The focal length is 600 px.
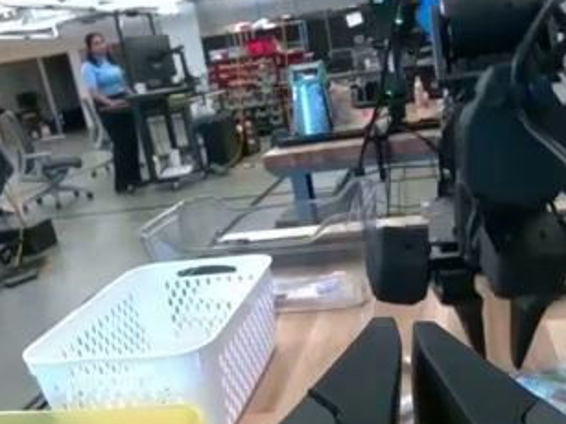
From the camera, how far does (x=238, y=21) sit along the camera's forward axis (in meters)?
5.750

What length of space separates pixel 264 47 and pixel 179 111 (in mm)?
1034

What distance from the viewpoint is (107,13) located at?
228.17 inches

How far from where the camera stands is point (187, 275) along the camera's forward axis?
635 millimetres

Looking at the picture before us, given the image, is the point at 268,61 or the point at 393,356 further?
the point at 268,61

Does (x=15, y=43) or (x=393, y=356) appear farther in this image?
(x=15, y=43)

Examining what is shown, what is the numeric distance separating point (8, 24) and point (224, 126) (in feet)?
6.789

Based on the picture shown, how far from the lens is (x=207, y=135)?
6.039 metres

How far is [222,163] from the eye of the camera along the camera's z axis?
6.100m

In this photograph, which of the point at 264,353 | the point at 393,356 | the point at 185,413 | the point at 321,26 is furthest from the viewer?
the point at 321,26

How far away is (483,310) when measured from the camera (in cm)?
46.7

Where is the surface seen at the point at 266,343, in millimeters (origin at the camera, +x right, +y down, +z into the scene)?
(-15, 125, 565)

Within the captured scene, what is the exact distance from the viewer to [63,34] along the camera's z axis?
19.338 ft

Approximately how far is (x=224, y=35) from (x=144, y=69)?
79.5 centimetres

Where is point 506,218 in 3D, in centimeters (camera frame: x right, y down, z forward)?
(13.9, 0.4, 36.0)

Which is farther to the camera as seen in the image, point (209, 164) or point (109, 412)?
point (209, 164)

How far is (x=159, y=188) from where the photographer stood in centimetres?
628.0

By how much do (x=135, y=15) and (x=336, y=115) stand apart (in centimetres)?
393.3

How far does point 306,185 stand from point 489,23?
173.4cm

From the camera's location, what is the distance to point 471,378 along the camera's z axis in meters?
0.076

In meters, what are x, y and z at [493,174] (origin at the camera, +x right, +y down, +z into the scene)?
(0.121, -0.022, 0.333)

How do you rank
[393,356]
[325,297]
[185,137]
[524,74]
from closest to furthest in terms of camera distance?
[393,356]
[524,74]
[325,297]
[185,137]

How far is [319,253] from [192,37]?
5.413 meters
